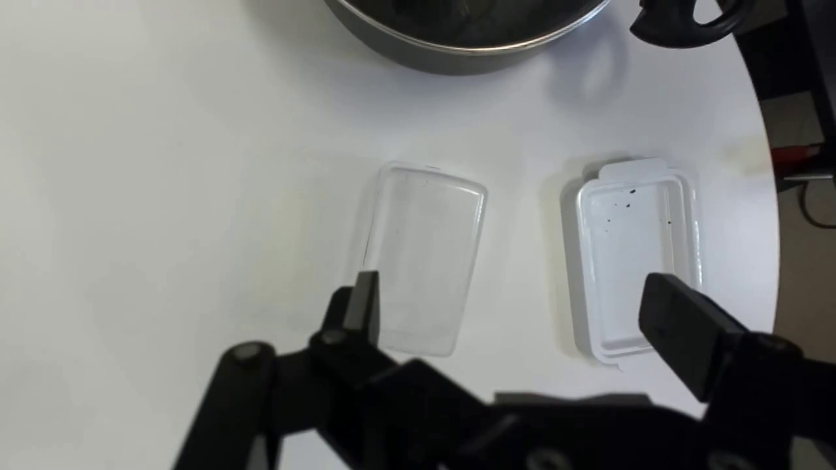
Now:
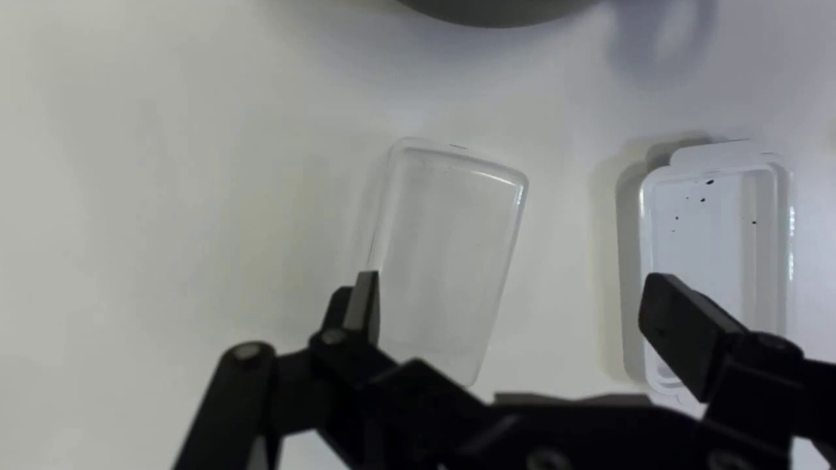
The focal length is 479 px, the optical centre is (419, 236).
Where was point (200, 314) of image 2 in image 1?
[221, 309]
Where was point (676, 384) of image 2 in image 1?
[618, 356]
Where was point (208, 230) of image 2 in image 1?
[229, 238]
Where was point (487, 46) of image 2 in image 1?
[454, 88]
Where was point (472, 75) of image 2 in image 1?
[442, 110]
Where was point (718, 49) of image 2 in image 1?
[632, 88]
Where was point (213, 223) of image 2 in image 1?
[233, 232]
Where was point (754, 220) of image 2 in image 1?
[669, 221]
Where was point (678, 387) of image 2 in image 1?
[618, 359]
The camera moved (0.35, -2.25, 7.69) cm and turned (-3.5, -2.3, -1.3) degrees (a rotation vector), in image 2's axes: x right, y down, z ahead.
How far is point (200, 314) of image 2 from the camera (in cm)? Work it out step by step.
Same point in image 1: (221, 309)
Lens distortion: small
Corrected for the turn = (221, 309) rotated by (3.5, 2.3, 1.3) degrees = (243, 274)
Parallax in x = 243 - 200 = 43 px
Pixels from centre = 243 - 419 = -176 px
Depth = (focal length * move right - pixels from centre * move ahead) / parallax = (479 * 0.35 - (-176) * 7.69) / 43 = (167.65 - (-1353.44)) / 43 = 1521.09 / 43 = 35.4 cm
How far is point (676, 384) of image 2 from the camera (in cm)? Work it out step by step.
Same point in image 1: (618, 356)
Lens distortion: small
Corrected for the turn = (618, 356) rotated by (3.5, 2.3, 1.3) degrees = (636, 332)
Parallax in y = 332 - 384 = -52 px
Pixels from centre = 332 - 236 = 96 px
Depth = (focal length * move down - pixels from centre * move ahead) / parallax = (479 * (-2.25) - 96 * 7.69) / (-52) = (-1077.75 - 738.24) / (-52) = -1815.99 / (-52) = 34.9 cm
